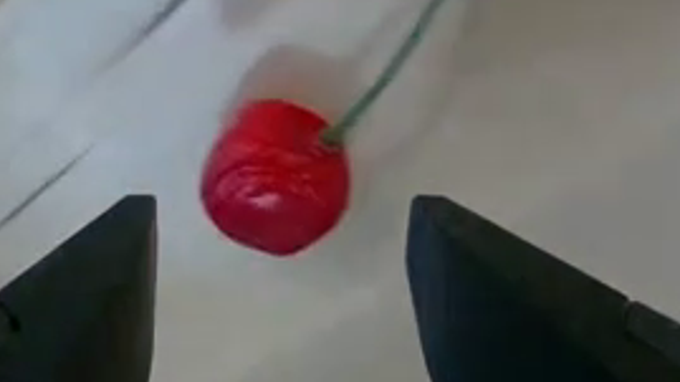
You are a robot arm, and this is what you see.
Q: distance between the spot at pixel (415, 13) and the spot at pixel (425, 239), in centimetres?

Somewhere around 3.9 centimetres.

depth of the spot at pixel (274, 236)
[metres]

Roughly 0.129 metres.

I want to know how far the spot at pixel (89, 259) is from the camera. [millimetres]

82 millimetres.

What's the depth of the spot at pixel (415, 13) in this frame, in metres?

I'd estimate 0.124 metres.

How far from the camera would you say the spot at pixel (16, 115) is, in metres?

The depth is 0.138 metres.

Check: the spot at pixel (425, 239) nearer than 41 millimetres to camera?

no

